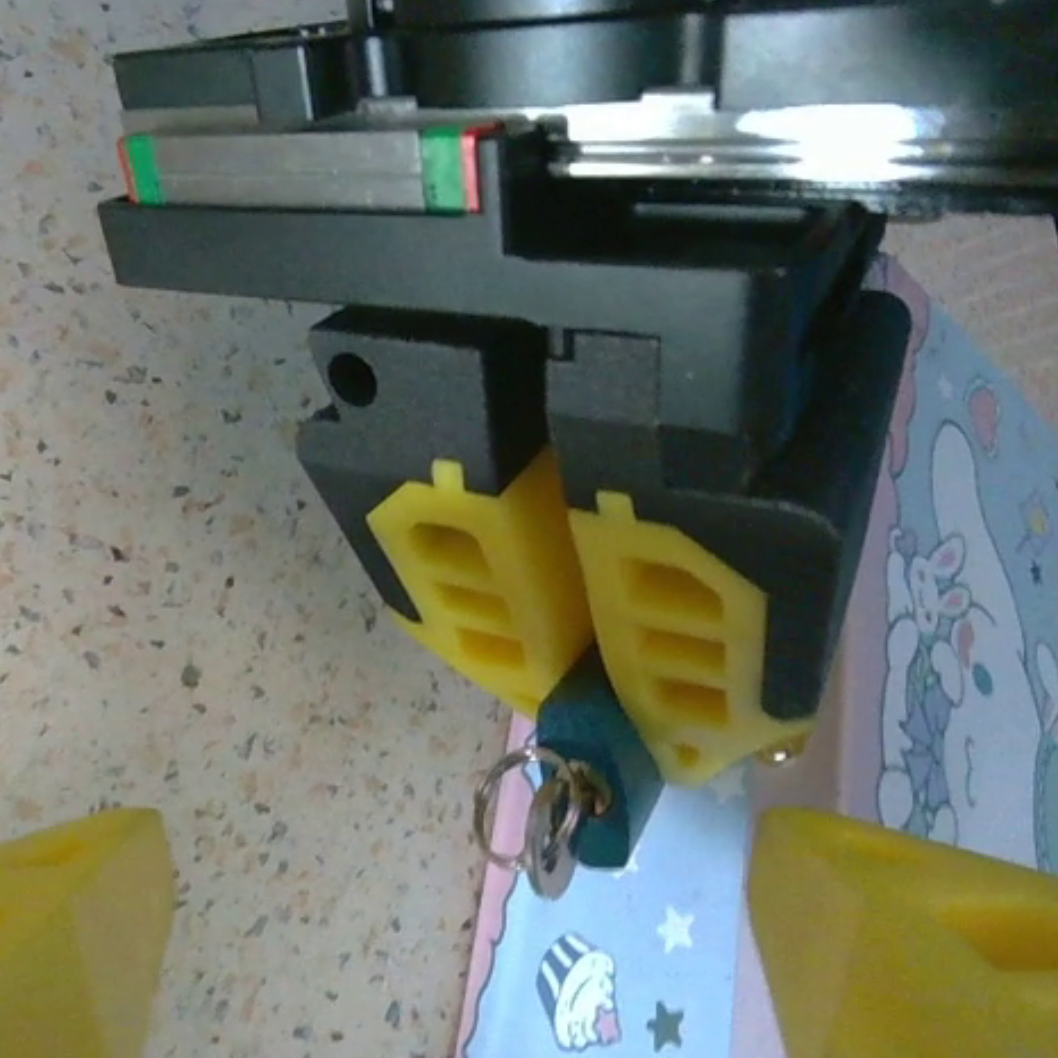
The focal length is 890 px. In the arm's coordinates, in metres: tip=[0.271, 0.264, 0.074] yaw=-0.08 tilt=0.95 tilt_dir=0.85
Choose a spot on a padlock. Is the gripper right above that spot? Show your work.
Padlock: pixel (591, 752)
Spot straight below the gripper: (197, 817)
Error right in the picture ≈ 0.026 m
Error up in the picture ≈ 0.010 m
Picture right, in the arm's axes = (cos(yaw), sin(yaw)) = (cos(-0.08), sin(-0.08)) = (0.997, -0.080)
Picture up, in the arm's axes = (-sin(yaw), cos(yaw)) = (0.080, 0.997)
Move = error right × picture right + error up × picture up = 0.026 × (0.997, -0.080) + 0.010 × (0.080, 0.997) = (0.027, 0.008) m
New position = tip + move = (0.271, 0.264) + (0.027, 0.008) = (0.298, 0.272) m
Length of the move = √(0.027² + 0.008²) = 0.028 m
Lined up (within 0.02 m)? 0.028 ≥ 0.02, so no
